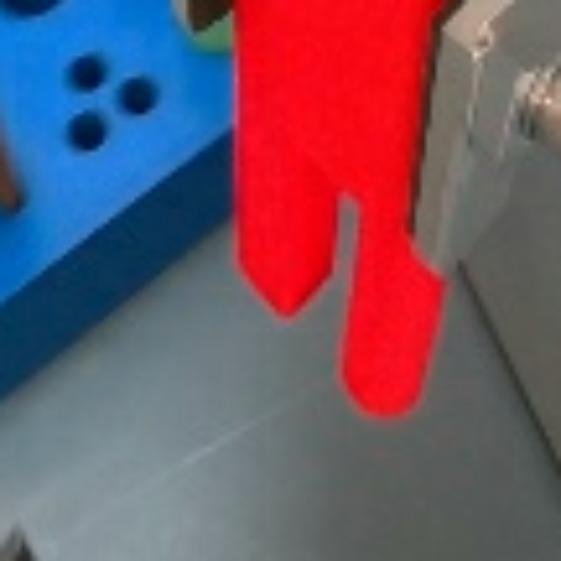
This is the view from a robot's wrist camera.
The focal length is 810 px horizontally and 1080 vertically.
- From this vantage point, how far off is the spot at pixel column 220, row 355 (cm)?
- 37.4 cm
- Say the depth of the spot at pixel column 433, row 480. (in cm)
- 35.1 cm
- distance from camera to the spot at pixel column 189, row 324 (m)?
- 0.380 m
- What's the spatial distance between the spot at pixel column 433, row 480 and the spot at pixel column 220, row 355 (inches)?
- 4.1 in
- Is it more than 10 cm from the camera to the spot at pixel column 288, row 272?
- yes
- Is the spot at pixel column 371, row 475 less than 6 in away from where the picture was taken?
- no
